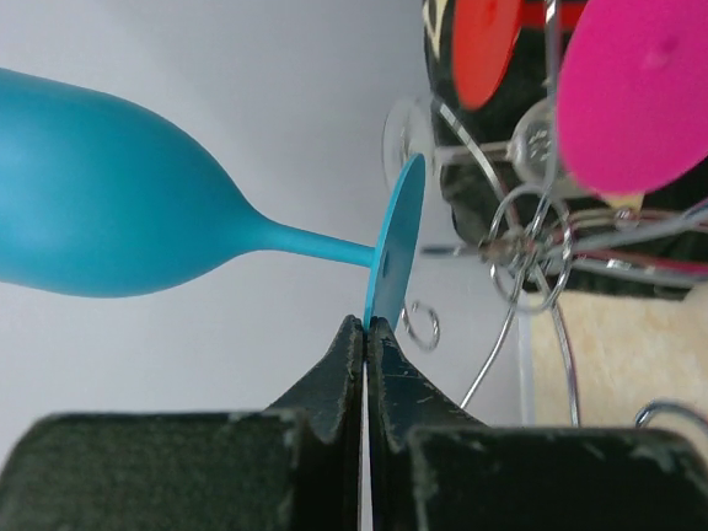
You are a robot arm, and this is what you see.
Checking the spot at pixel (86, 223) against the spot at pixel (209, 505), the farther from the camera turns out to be the spot at pixel (86, 223).
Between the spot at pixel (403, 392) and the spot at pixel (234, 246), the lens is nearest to the spot at pixel (403, 392).
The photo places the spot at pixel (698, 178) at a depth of thirty-six centimetres.
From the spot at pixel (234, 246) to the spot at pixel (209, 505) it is thirteen centimetres.
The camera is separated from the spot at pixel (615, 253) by forty-eight centimetres.
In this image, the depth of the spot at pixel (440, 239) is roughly seventy centimetres.
